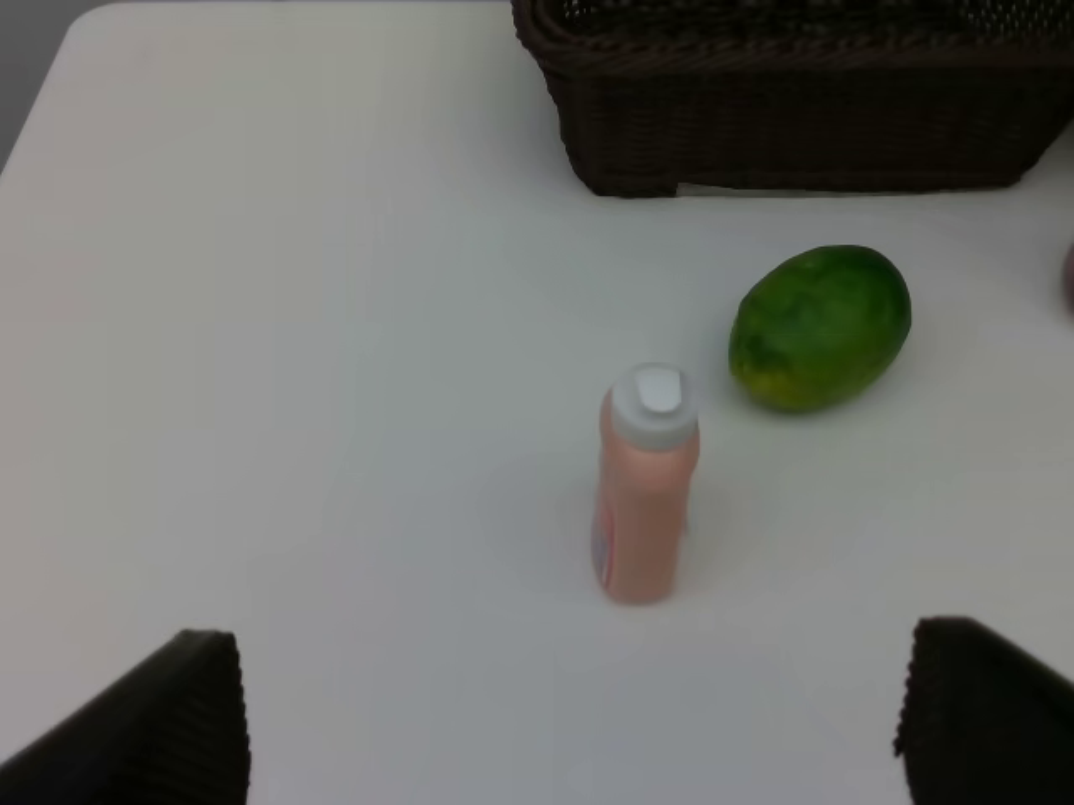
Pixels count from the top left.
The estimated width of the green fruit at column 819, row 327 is 3.1 in.
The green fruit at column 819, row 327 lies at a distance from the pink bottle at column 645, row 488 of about 4.9 in.
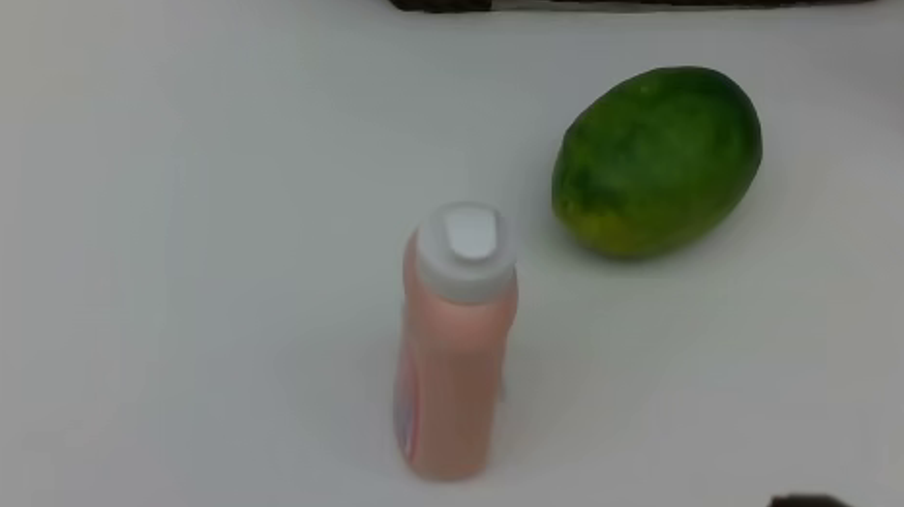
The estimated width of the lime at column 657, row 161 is 3.1 in.
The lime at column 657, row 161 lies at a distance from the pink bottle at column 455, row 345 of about 4.9 in.
